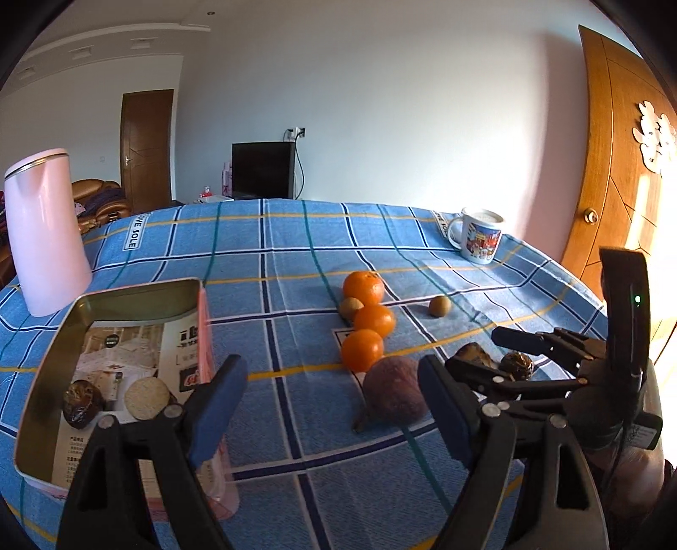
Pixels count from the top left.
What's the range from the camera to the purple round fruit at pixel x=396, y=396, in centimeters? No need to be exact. About 14 centimeters
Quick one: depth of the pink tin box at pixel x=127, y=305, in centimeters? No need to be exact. About 20 centimeters
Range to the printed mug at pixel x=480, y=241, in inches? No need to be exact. About 17 inches
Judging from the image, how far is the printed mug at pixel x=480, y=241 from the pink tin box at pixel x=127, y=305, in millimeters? About 559 millimeters
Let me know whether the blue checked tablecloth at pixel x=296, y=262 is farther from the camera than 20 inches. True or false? False
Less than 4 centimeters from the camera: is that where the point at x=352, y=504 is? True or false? False
